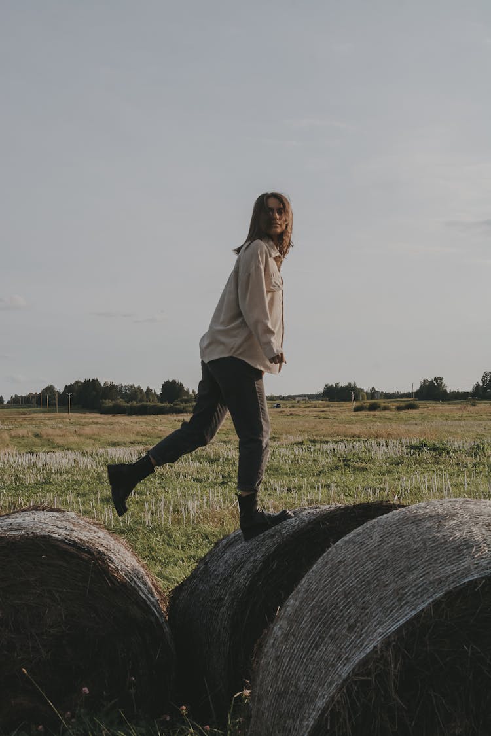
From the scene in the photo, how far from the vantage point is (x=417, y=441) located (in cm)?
2369

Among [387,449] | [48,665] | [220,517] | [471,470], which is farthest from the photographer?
[387,449]

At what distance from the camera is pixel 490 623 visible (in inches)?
112

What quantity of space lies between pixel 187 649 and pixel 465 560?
237cm

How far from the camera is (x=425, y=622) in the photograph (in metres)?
2.75

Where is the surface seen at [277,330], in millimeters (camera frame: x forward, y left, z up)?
(4832, -224, 263)

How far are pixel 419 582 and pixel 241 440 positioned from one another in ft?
6.50

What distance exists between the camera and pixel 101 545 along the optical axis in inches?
164

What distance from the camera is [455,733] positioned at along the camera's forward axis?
9.57ft

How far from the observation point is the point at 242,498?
4.57 metres

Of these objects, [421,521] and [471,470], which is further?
[471,470]

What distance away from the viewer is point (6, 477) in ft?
53.0

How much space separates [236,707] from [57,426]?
159ft

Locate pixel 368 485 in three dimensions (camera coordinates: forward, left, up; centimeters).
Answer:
(1328, -238, -228)

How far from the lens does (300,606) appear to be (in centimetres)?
305

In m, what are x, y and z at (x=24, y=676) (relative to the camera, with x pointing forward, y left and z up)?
(3.97, 1.28, -1.79)

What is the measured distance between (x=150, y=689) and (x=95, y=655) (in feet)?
1.26

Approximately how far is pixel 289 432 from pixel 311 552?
30.2 meters

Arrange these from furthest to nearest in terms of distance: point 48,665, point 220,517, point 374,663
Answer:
point 220,517 > point 48,665 > point 374,663

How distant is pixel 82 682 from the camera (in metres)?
3.99

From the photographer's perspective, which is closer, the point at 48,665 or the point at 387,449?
the point at 48,665

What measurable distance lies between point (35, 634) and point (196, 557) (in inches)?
136

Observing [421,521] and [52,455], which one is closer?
[421,521]
